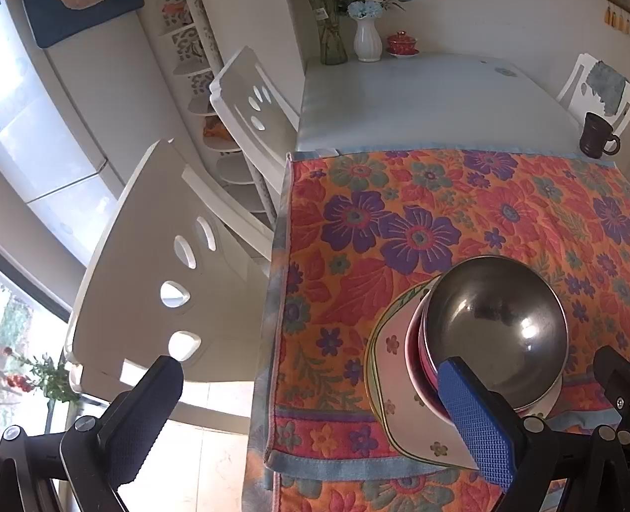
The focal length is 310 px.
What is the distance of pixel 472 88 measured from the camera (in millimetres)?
680

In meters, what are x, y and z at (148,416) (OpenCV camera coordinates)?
(-0.054, 0.051, 0.078)

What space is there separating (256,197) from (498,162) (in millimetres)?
1104

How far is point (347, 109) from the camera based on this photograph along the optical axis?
655 mm

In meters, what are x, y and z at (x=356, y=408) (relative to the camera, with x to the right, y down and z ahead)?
(0.041, 0.150, 0.275)

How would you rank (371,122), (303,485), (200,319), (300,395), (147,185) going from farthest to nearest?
(371,122), (200,319), (147,185), (300,395), (303,485)

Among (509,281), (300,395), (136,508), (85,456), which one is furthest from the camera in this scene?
(136,508)

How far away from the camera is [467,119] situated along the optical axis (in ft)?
1.877

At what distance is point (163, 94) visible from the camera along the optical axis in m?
0.975

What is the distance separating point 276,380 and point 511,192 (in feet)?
1.446

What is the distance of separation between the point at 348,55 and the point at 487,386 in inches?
41.64

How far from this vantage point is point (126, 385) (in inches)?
8.92

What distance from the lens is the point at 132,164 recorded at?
0.849 metres

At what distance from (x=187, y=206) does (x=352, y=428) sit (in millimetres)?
354

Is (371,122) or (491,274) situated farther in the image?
(371,122)

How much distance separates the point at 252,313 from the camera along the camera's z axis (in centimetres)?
46.9

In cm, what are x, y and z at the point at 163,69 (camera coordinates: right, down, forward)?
(-58.4, -74.1, 93.0)

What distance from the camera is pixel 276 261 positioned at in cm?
41.7

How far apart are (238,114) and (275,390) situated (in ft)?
1.602

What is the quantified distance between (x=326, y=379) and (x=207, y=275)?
0.721ft

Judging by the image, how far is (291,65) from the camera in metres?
0.817

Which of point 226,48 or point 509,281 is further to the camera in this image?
point 226,48

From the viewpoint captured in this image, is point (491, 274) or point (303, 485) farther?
point (303, 485)
